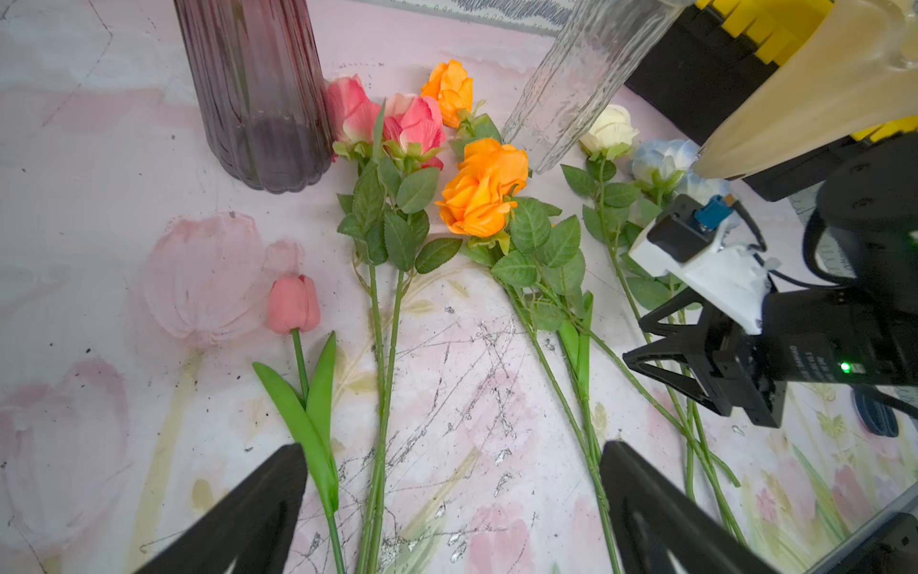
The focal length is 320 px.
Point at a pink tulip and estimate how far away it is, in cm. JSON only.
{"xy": [294, 312], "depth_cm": 24.0}
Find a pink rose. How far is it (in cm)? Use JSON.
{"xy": [412, 124], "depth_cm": 31.3}
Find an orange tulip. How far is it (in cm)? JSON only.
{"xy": [447, 86], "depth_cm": 34.4}
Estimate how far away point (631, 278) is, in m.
0.395
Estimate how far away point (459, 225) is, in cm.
27.7
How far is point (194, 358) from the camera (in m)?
0.239
